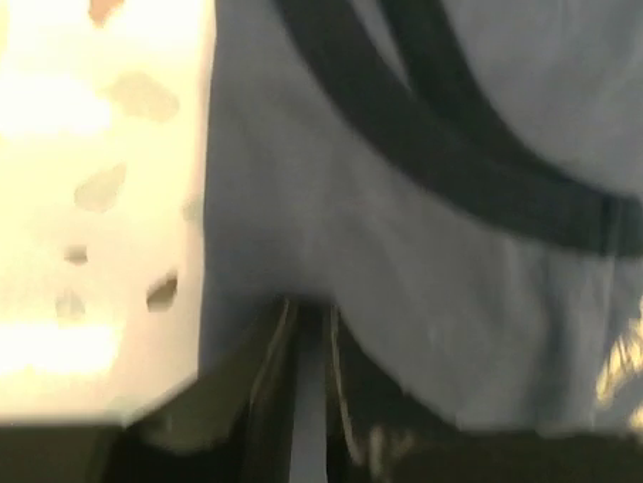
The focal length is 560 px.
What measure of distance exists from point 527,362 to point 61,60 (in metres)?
0.153

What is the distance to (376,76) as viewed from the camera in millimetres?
143

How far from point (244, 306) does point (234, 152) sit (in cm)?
4.1

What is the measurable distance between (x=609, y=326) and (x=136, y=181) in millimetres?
146

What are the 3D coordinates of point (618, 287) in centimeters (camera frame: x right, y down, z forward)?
(9.2, 1.4, 16.8)

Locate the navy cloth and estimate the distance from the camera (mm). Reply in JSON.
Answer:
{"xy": [473, 46], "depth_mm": 148}

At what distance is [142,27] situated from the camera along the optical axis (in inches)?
5.27

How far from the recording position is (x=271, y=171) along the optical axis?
0.470ft

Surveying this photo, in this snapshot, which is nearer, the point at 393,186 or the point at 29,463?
the point at 29,463

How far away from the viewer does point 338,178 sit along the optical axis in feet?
0.481

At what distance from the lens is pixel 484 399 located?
167 mm

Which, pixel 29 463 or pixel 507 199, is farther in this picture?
pixel 507 199

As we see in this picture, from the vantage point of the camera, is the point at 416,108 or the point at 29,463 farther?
the point at 416,108

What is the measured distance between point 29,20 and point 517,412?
0.561 feet

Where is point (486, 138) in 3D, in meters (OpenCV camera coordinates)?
(0.046, -0.029, 0.153)

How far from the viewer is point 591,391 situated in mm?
173

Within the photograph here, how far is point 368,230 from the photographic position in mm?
151

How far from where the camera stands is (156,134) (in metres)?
0.139
